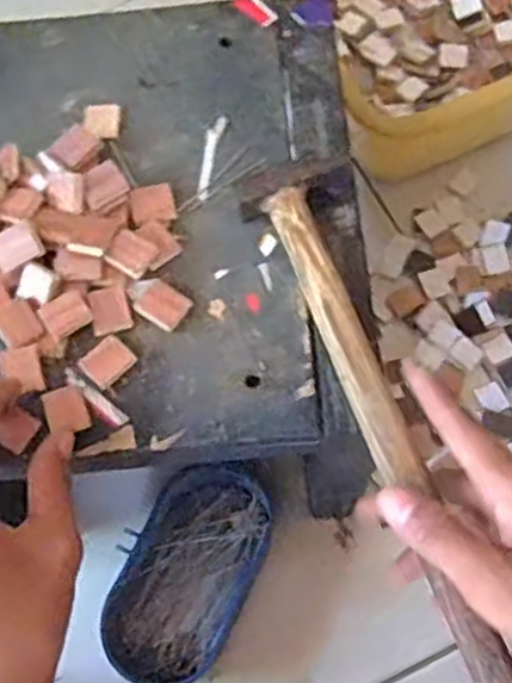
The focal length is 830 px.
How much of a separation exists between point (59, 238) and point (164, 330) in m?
0.072

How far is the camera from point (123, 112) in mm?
490

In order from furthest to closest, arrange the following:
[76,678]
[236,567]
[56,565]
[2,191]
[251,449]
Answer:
[236,567]
[76,678]
[2,191]
[251,449]
[56,565]

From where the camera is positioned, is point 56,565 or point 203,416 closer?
point 56,565

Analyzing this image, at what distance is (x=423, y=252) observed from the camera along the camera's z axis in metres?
0.667

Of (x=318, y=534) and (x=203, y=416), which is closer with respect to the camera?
(x=203, y=416)

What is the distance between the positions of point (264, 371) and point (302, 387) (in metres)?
0.022

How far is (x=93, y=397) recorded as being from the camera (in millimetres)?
421

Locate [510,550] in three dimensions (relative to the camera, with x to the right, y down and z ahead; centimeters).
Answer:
(10.6, 8.8, 33.6)

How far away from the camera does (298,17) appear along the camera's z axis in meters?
0.513

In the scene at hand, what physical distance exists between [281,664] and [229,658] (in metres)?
0.036

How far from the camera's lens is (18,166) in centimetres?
46.1

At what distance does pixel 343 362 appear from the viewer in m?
0.408

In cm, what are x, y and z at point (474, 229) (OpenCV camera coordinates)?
(17.4, -8.7, 66.7)

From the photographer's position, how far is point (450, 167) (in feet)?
2.300

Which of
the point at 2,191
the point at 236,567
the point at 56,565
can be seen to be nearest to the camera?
the point at 56,565

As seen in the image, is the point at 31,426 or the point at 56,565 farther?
the point at 31,426

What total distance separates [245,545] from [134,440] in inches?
7.75

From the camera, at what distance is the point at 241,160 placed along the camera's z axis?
47.4cm

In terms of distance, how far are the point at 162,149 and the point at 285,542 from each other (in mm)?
279

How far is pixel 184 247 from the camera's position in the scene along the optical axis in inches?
17.78

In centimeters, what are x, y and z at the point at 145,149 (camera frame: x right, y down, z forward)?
(-6.2, -10.6, 48.1)

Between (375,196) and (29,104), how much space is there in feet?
1.000
